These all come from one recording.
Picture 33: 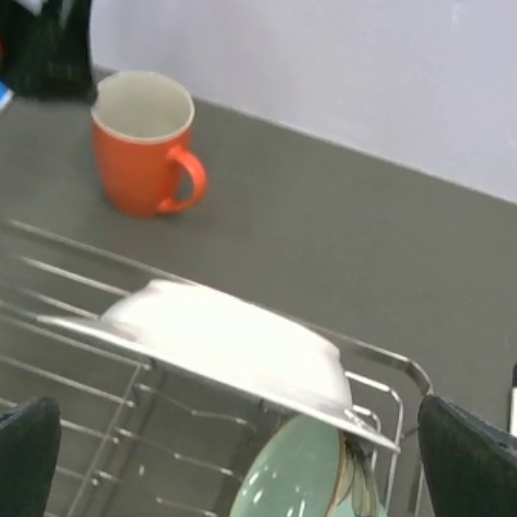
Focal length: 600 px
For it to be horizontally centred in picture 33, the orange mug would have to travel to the right.
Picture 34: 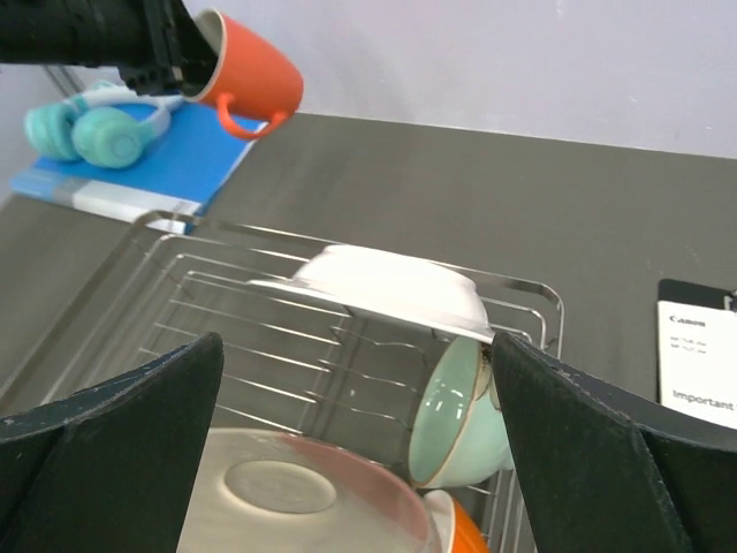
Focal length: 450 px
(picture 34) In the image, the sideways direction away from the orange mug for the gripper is right.
